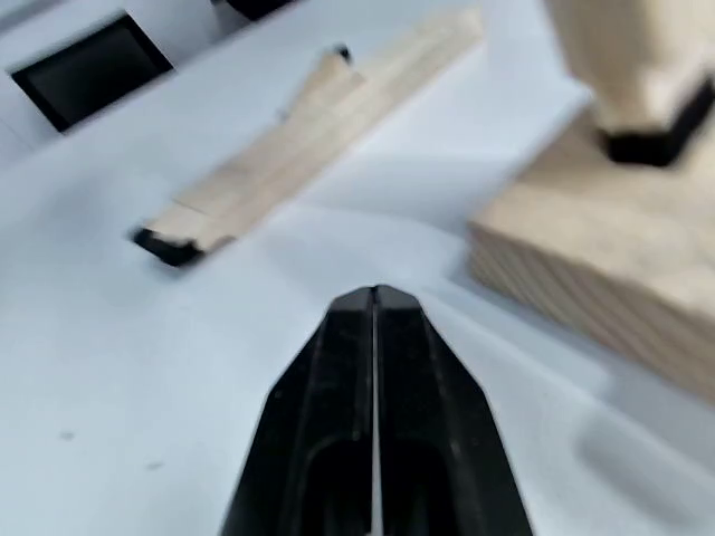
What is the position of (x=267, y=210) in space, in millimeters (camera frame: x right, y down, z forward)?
(-54, -41, 190)

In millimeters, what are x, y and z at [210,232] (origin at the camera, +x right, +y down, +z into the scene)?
(-79, -26, 176)

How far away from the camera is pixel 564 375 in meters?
0.09

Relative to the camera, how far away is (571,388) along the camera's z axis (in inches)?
3.44

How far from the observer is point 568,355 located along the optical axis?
92mm

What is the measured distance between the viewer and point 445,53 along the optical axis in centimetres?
23.8

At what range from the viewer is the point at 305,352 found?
0.226 ft

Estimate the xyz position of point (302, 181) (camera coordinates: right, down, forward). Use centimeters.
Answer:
(-3.6, -6.0, 19.9)

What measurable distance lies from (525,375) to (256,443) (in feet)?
0.23

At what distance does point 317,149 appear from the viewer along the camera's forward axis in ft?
0.67

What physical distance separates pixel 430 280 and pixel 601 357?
2.11 inches

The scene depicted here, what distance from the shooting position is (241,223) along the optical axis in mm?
183

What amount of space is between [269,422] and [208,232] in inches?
5.61

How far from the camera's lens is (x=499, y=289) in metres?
0.11

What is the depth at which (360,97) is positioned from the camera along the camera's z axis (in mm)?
221
